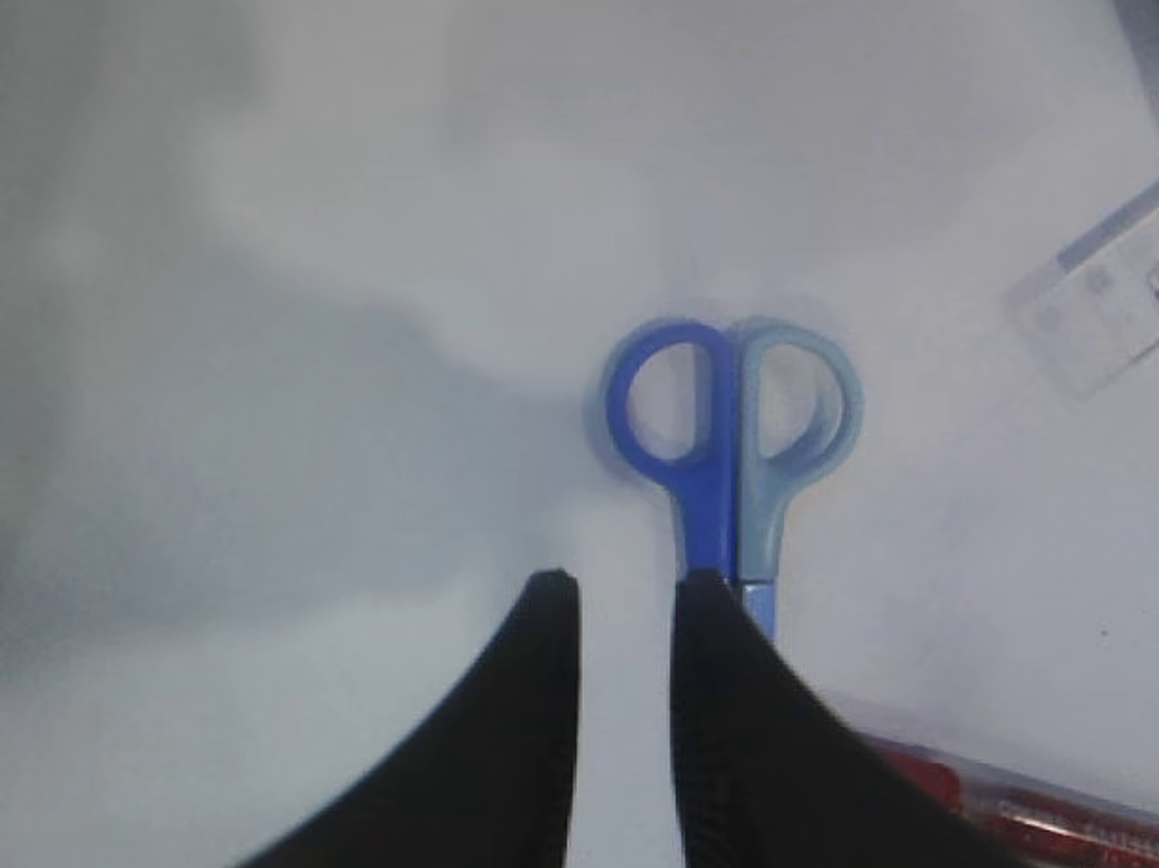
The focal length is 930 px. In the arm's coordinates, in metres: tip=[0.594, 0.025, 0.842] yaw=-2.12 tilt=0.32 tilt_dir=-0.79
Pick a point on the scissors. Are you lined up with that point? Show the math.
Scissors: at (733, 492)
Going straight down, the gripper lands at: (592, 517)
Gap right in the image ≈ 0.029 m
Gap up in the image ≈ 0.006 m
Image right, in the arm's axes = (cos(yaw), sin(yaw)) = (cos(-2.12), sin(-2.12)) = (-0.522, -0.853)
Image up, in the arm's axes = (-sin(yaw), cos(yaw)) = (0.853, -0.522)
Move = gap right · image right + gap up · image up = 0.029 · (-0.522, -0.853) + 0.006 · (0.853, -0.522) = (-0.010, -0.028) m
Target = tip + move = (0.594, 0.025) + (-0.010, -0.028) = (0.584, -0.003) m
Distance to move = √((-0.010)² + (-0.028)²) = 0.030 m
Lined up (within 0.02 m)? 0.030 ≥ 0.02, so no
